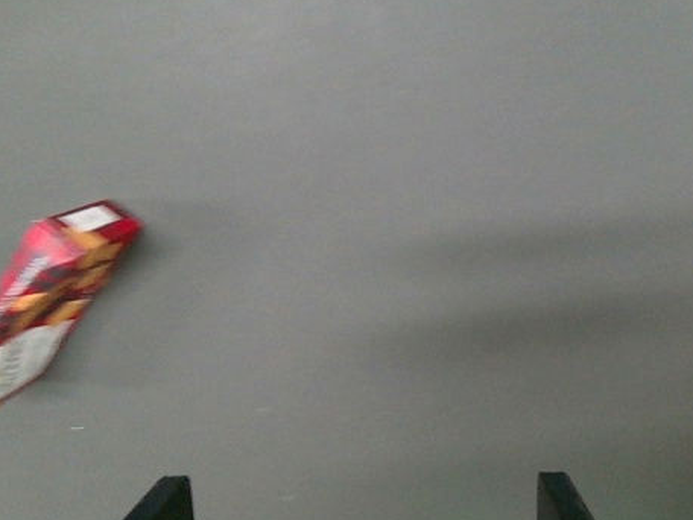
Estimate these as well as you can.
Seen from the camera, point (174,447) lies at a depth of 25.1 in.
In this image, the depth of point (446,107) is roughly 20.4 in.
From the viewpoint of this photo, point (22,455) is 25.9 in away.
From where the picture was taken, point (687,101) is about 19.4 in away.
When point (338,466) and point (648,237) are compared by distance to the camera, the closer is point (648,237).
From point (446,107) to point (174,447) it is 17.6 in.
